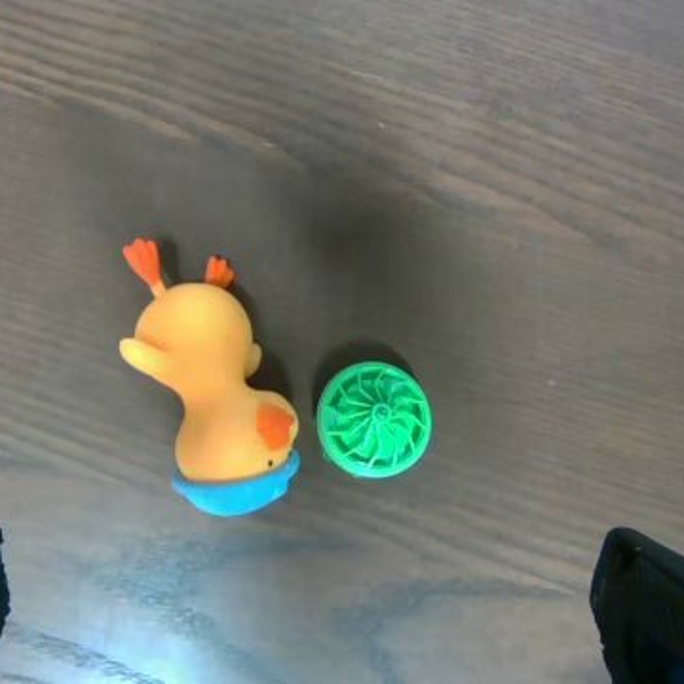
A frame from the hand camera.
to get centred horizontally in the frame, the orange rubber duck needs to go right.
Carrying the green ball to the orange rubber duck means a horizontal move to the left in the frame.
